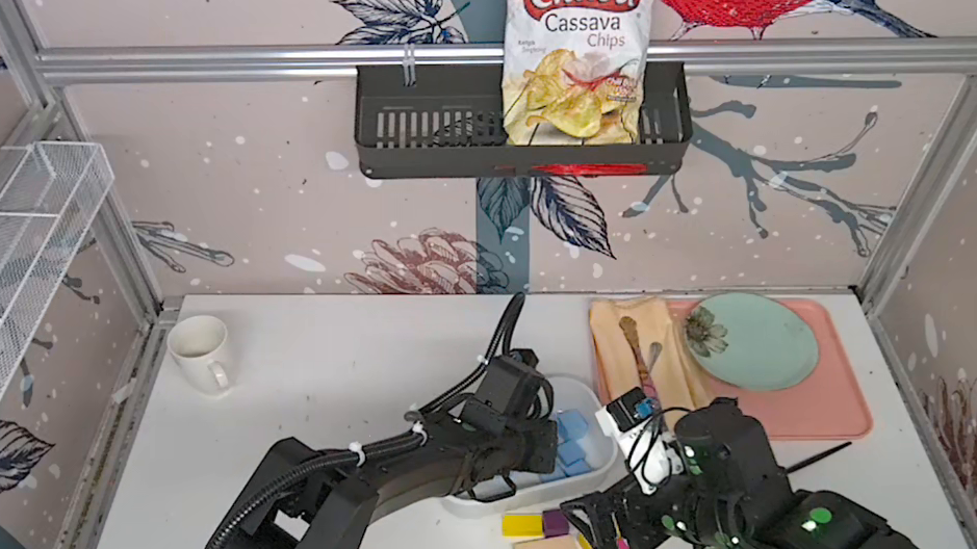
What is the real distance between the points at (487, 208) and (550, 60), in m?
0.310
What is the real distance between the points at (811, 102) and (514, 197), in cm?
42.4
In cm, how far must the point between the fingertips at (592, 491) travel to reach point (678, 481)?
12.5
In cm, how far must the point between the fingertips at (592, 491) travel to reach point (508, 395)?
13.6
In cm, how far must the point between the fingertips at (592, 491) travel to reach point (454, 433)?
17.0
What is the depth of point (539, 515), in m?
0.961
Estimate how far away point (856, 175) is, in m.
1.091
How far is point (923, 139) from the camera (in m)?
1.057
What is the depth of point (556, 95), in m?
0.889
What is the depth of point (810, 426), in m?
1.065
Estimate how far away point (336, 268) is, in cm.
122.8
